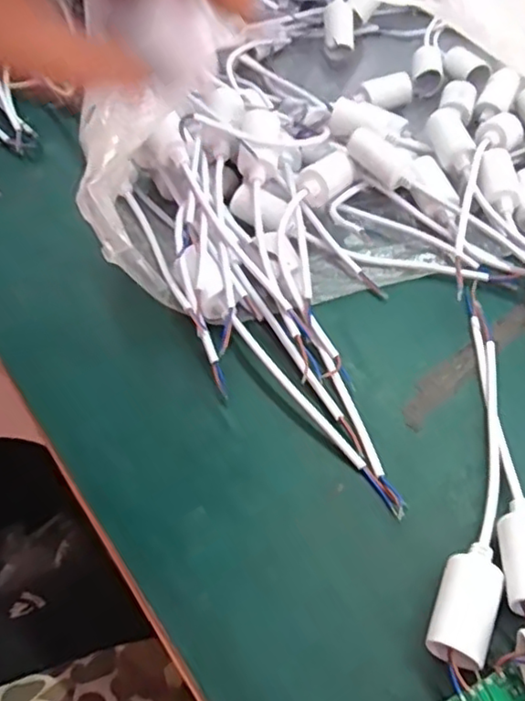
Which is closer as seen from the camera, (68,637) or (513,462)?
(513,462)

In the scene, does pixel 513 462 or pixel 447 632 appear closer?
pixel 447 632

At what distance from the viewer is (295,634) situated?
30.4cm

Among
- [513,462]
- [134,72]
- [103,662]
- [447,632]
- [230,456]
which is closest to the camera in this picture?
[134,72]

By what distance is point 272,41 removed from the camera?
597mm

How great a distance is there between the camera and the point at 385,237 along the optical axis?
1.475 ft

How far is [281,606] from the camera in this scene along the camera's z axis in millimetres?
313

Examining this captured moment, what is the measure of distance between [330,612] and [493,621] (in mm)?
79

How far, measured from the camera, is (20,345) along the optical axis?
468 millimetres

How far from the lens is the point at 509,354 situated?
37.6 centimetres

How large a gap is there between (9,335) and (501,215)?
0.361m

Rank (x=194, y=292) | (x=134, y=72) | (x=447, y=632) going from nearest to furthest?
(x=134, y=72) < (x=447, y=632) < (x=194, y=292)

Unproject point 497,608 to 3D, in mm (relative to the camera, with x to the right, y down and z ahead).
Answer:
(110, 120, 276)

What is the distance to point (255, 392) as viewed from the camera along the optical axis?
378 millimetres

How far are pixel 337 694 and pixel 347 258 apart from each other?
0.899ft

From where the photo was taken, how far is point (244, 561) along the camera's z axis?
0.328m

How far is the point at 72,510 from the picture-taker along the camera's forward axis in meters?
1.036

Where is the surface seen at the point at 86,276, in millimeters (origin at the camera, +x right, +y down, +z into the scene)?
(-129, -56, 499)

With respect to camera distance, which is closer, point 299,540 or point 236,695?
point 236,695

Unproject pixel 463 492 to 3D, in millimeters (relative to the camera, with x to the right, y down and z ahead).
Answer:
(111, 77, 326)

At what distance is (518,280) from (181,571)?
0.914 ft

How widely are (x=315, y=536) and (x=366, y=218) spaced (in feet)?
0.785

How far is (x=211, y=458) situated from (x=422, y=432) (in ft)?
0.398
